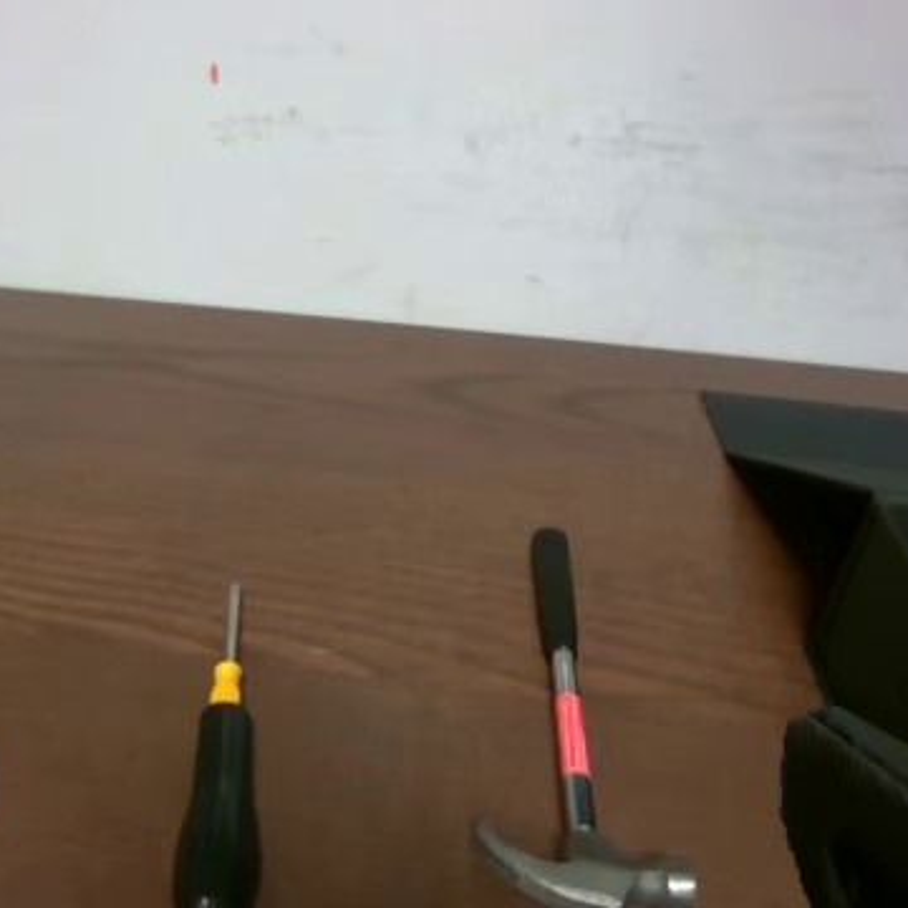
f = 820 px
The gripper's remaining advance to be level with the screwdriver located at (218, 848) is 4 inches.
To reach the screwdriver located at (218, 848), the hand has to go left.
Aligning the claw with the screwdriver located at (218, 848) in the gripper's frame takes 2 inches left and 5 inches down.
